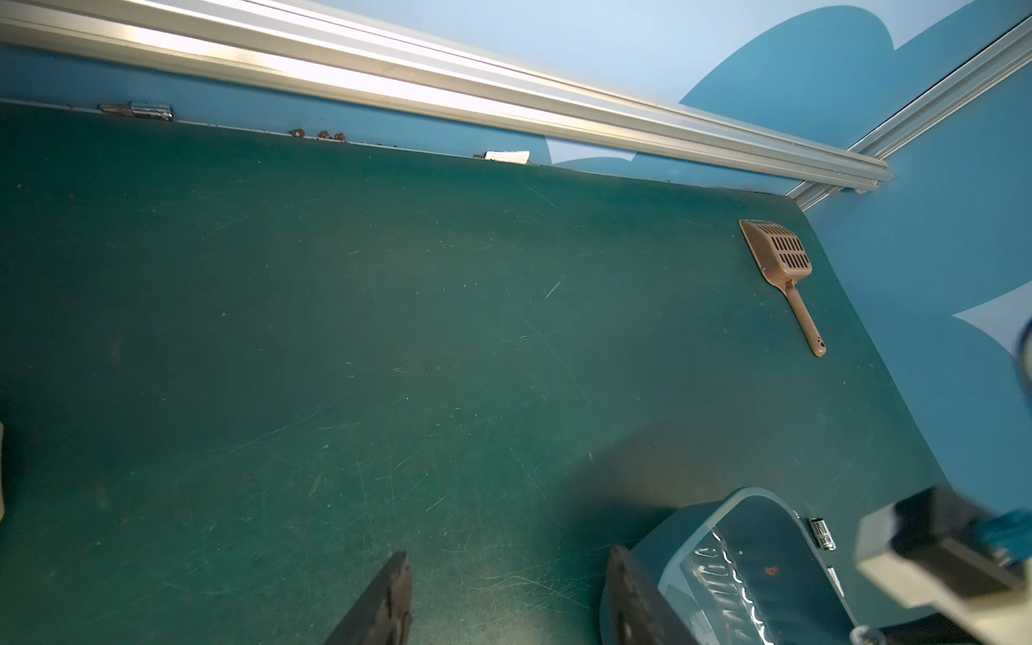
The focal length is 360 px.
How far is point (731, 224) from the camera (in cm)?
47.2
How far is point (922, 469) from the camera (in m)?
0.46
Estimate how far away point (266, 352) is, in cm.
20.9
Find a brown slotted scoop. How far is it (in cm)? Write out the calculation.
Location: (775, 247)
Edges: (764, 221), (824, 353)
Size in the image = sqrt((824 - 764)**2 + (353 - 221)**2) = 145 px
Physical size ~ 17.5 cm
Distance from the camera = focal length * physical size / size in the image = 360 * 17.5 / 145 = 43.4 cm
